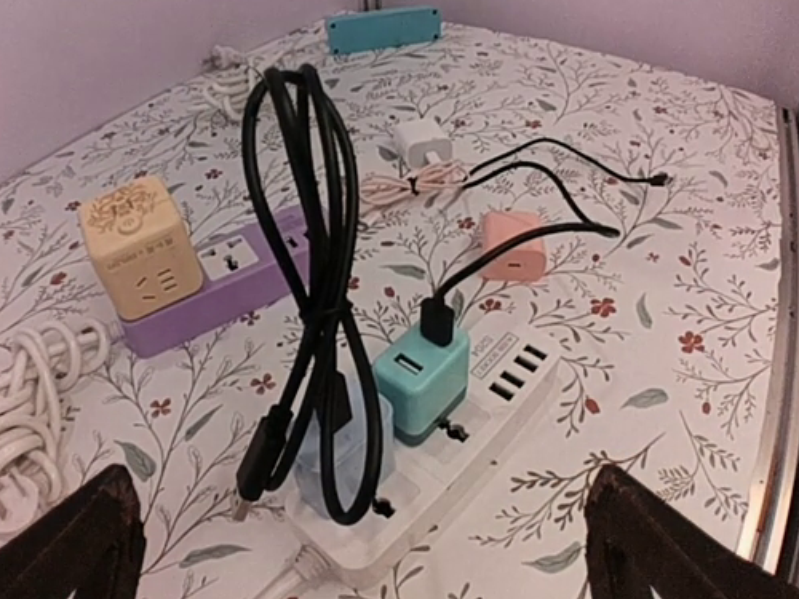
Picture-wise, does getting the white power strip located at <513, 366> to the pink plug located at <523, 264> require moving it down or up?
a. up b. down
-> a. up
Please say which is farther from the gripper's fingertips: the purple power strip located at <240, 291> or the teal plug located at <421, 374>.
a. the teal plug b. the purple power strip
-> b. the purple power strip
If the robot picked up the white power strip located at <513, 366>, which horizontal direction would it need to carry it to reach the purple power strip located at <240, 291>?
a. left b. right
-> a. left
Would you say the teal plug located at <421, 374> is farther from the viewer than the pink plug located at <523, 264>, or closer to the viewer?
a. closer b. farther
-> a. closer
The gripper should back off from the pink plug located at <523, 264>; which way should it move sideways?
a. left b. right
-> a. left
